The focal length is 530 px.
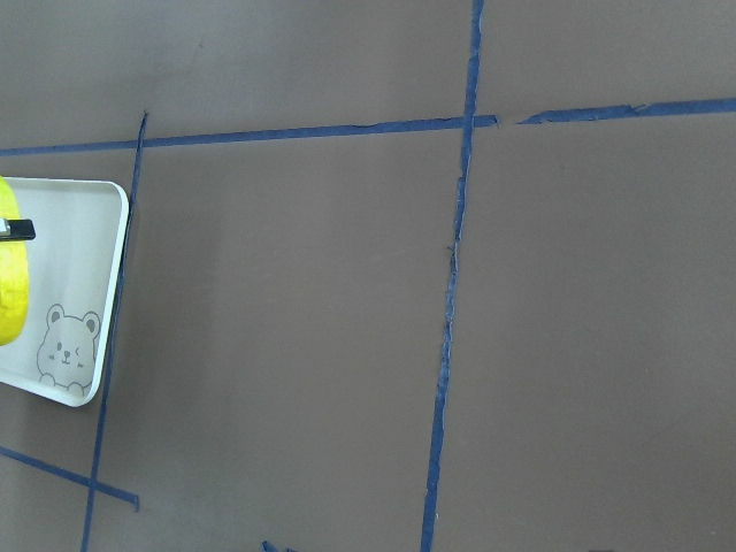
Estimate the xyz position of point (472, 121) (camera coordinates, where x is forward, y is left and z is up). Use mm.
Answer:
(452, -87, 130)

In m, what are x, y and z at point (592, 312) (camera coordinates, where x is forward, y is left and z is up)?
(0.395, -0.166, -0.028)

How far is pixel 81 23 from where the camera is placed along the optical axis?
710mm

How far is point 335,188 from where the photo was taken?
0.505 m

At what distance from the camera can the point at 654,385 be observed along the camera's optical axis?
37.2 centimetres

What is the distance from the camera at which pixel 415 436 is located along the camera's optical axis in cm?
44.4

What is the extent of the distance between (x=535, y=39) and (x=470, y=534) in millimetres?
401

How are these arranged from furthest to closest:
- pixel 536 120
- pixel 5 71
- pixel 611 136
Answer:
1. pixel 5 71
2. pixel 536 120
3. pixel 611 136

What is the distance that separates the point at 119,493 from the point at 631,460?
52.1 cm

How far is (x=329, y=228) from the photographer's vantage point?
1.650ft

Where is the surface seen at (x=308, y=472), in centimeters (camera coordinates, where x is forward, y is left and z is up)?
(48.5, 5.5, -18.0)

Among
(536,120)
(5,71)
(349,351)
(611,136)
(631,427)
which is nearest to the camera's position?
(631,427)

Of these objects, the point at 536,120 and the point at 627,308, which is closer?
the point at 627,308

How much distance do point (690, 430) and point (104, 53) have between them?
0.753m

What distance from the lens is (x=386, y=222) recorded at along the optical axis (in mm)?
477

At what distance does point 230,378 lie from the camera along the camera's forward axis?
536mm

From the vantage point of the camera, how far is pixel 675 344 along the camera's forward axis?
370 millimetres

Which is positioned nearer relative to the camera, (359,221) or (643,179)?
(643,179)

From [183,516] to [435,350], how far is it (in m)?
0.322

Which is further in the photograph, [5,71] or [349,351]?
[5,71]

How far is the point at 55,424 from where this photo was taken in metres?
0.643

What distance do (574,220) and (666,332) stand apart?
10.3 cm

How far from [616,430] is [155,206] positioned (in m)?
0.516
